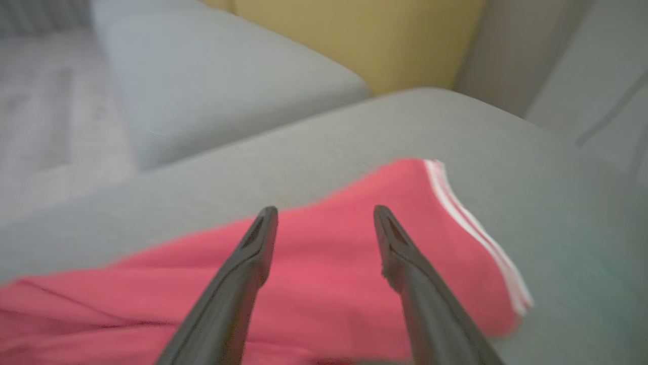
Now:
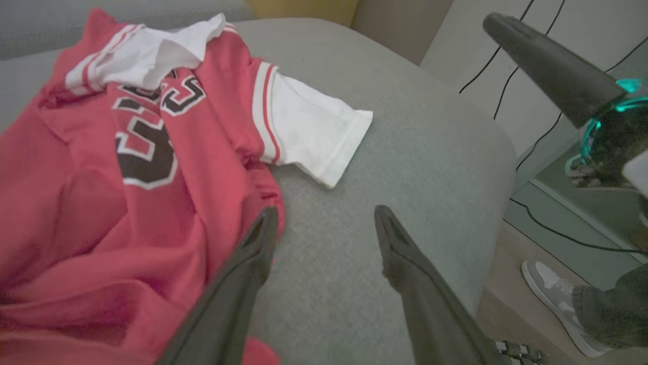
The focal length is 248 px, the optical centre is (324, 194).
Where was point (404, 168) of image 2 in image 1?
[544, 261]
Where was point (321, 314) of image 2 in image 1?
out of view
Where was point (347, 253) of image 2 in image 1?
[500, 346]
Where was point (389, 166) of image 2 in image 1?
[529, 258]
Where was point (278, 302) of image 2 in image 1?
out of view
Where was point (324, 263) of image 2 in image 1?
hidden
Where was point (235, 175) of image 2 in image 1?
hidden
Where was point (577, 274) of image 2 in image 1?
out of view
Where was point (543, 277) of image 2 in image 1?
out of view
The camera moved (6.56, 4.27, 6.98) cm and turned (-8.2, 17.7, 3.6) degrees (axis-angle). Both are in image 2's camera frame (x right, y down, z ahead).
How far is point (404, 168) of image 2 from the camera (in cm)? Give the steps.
Same point in image 1: (544, 261)
Lens distortion: too large to triangulate
Depth by eye ≈ 24.7 cm
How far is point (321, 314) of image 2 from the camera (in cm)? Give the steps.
Same point in image 1: out of view, so can't triangulate
Depth by eye ≈ 14.9 cm
